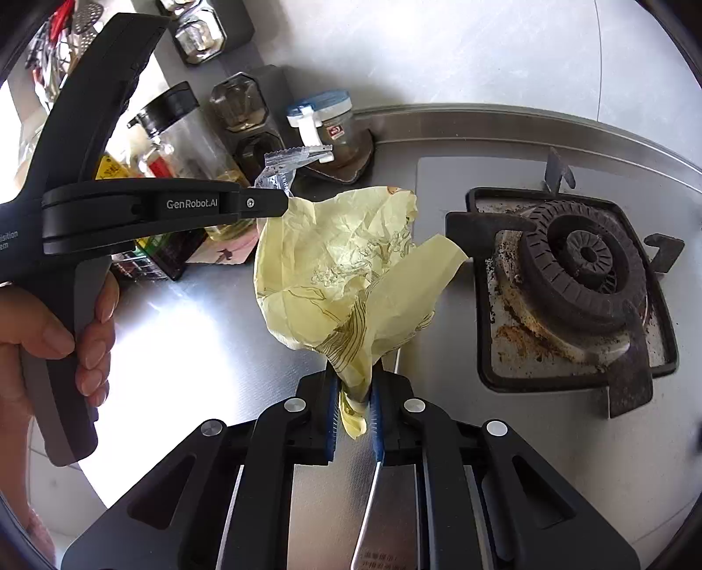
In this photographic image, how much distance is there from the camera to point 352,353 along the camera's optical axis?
94 millimetres

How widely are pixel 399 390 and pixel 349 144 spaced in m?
0.31

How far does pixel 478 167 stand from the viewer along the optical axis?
262 mm

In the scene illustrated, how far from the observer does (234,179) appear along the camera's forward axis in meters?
0.26

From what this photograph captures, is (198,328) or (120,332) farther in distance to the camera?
(120,332)

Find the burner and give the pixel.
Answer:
(583, 262)

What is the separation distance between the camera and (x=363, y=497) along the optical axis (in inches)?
4.82

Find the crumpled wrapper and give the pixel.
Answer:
(351, 272)

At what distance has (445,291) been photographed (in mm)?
182

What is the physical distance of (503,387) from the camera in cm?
13.0

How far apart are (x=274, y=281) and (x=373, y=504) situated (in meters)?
0.13

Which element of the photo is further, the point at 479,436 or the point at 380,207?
the point at 380,207

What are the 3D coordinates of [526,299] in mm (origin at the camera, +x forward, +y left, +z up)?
(156, -121, -8)

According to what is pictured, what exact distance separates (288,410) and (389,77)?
1.341 ft

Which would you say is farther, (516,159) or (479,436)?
(516,159)

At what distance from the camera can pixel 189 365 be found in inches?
8.32

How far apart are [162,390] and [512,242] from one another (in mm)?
339

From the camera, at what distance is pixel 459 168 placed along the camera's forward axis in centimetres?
26.9

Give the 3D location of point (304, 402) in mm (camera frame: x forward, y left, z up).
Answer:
(77, 14, -35)
